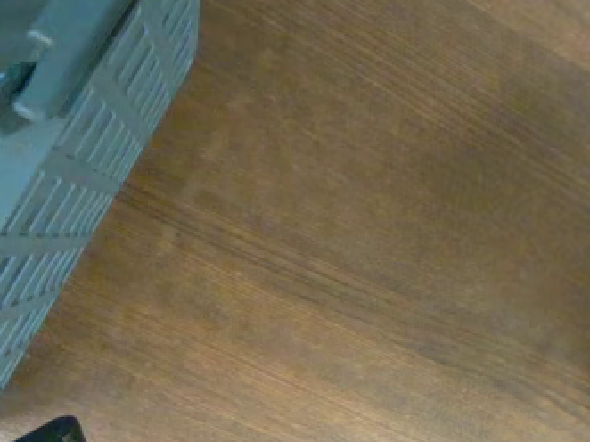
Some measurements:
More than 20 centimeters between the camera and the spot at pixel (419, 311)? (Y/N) Y
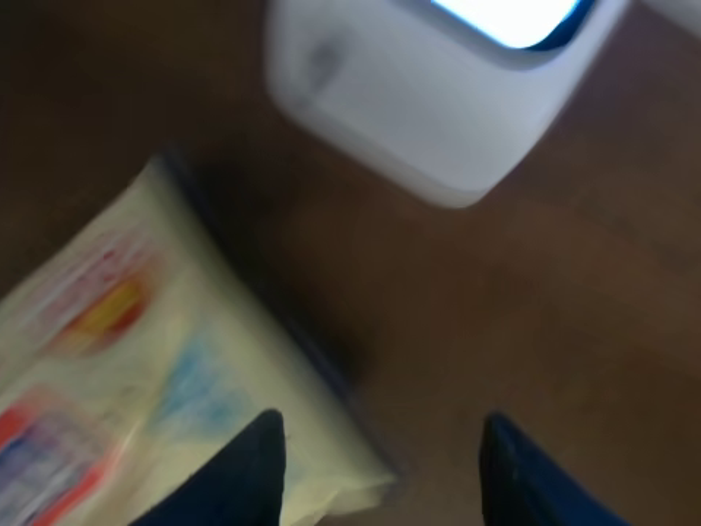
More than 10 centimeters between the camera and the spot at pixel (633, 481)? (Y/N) Y
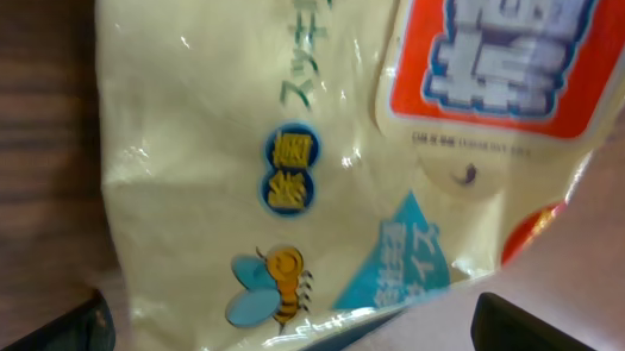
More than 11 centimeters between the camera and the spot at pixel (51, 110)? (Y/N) N
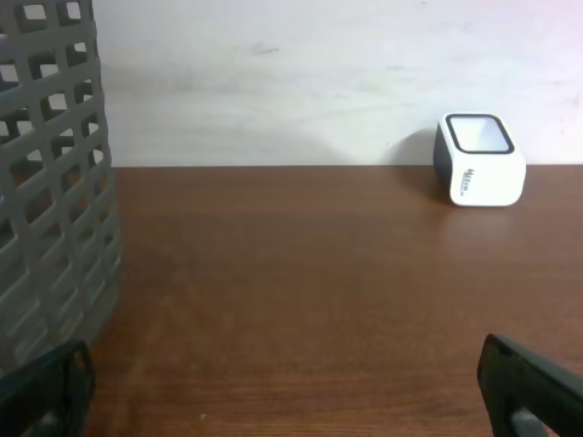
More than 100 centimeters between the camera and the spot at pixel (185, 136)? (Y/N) N
